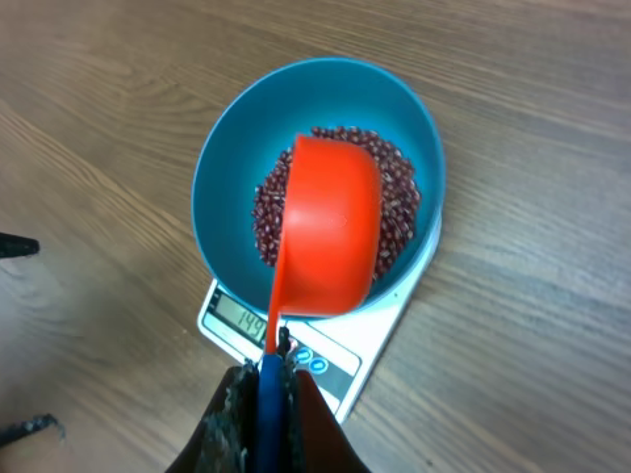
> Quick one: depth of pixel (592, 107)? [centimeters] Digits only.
31.0
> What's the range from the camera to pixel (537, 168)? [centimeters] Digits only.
31.6
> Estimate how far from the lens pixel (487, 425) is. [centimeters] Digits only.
30.2
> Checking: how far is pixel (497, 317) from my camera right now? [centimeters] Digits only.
31.0
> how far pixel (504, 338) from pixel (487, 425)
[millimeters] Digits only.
61
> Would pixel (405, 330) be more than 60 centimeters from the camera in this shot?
No.
